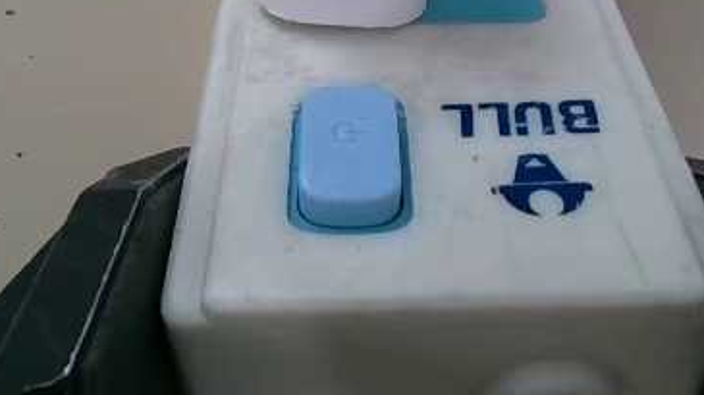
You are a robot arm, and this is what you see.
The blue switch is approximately 1 centimeter in width.
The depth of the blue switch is 8 centimeters.
